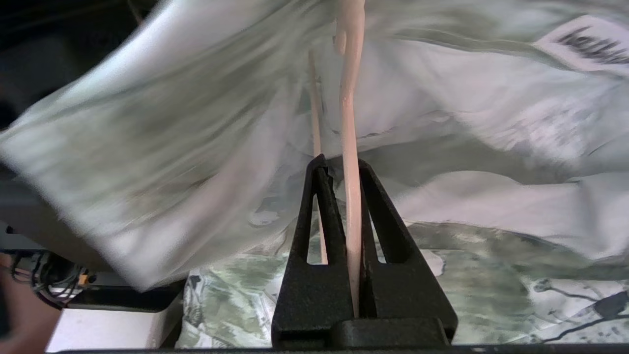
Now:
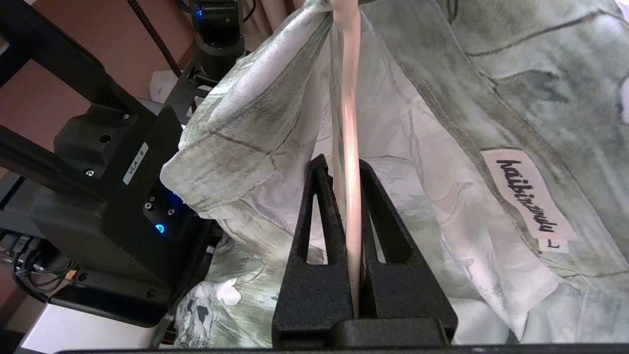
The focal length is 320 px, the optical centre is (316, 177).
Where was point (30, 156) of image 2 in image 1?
out of view
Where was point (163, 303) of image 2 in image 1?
[169, 288]
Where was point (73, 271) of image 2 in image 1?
[84, 276]
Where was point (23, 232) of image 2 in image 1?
[31, 249]
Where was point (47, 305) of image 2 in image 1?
[64, 310]
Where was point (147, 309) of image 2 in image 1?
[155, 296]
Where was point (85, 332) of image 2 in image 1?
[101, 328]
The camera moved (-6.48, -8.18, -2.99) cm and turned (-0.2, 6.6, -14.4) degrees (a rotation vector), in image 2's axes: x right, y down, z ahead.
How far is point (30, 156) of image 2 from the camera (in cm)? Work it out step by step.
Match in image 1: out of view, so can't triangulate
Estimated depth ~ 20.6 cm
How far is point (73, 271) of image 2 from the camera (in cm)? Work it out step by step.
Match in image 1: (84, 276)
Lens distortion: small
With the camera's turn undone = (84, 276) rotated by (0.2, -6.6, 14.4) degrees = (3, 213)
Shift in x = 3 - 73 = -70 px
Pixels from centre = 3 - 316 = -313 px
Depth = (focal length * move right - pixels from centre * move ahead) / shift = (320 * (-6.48) - (-313) * (-2.99)) / (-70) = (-2073.6 - 935.87) / (-70) = -3009.47 / (-70) = 43.0 cm
